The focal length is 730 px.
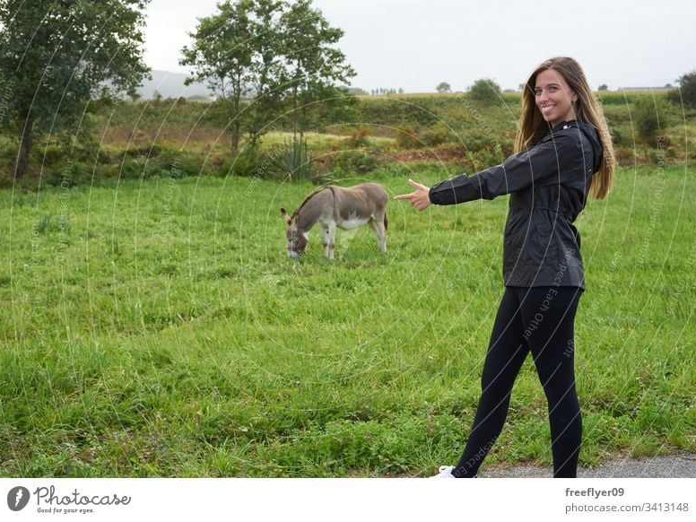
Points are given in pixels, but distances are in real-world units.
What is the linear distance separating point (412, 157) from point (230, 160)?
2.23m

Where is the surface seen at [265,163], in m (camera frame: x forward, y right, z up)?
(8.73, -0.97, 1.16)

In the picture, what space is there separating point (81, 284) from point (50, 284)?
325 mm

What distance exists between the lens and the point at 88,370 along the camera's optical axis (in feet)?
19.0

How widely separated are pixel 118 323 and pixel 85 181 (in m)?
6.46

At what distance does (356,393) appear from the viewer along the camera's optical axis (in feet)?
18.4

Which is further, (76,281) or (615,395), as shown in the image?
(76,281)

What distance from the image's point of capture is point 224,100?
7.46 metres

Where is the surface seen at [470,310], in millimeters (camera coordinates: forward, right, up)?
(7281, 1213, -493)

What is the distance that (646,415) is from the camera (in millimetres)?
5406

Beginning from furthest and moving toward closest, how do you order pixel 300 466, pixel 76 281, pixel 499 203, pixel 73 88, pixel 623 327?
pixel 499 203 > pixel 73 88 > pixel 76 281 > pixel 623 327 > pixel 300 466

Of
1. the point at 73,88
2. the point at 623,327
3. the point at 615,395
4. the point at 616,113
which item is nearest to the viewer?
the point at 615,395

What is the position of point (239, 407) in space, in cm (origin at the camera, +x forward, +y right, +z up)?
(540, -79, -108)

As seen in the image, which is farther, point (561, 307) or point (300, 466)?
point (300, 466)

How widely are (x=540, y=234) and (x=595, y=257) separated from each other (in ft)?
19.5

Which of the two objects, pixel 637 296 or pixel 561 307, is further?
pixel 637 296

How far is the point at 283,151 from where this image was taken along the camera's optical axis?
821cm

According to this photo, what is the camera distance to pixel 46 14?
9.03 meters

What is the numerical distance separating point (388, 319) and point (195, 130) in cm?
382

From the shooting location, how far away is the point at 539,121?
14.1ft

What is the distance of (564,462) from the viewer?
413 cm

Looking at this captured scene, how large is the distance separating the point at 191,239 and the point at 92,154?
3806 millimetres

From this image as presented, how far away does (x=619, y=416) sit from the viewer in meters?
5.56
